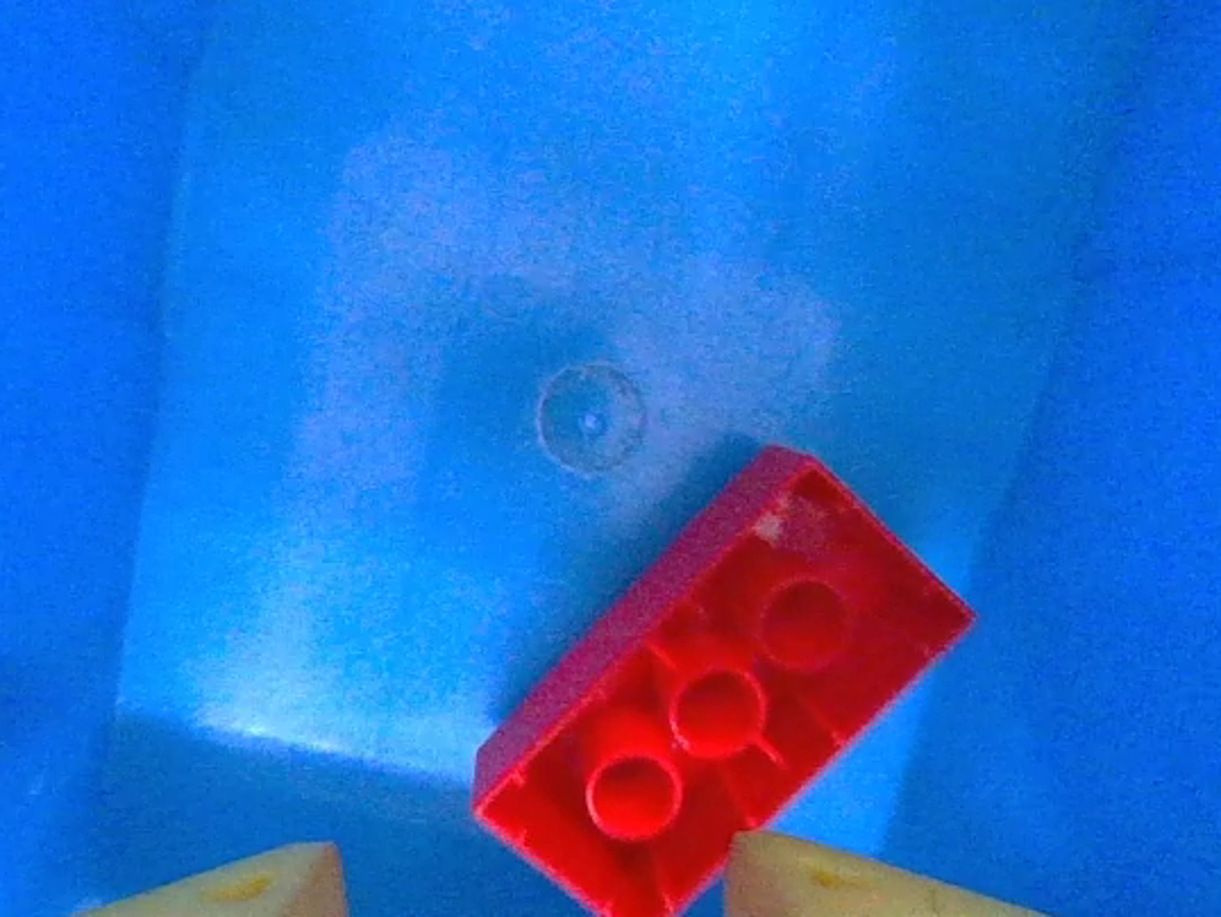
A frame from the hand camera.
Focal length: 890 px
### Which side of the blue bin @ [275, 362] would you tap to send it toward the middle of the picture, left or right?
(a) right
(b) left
b

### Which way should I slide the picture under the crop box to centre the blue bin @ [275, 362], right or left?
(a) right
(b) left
a

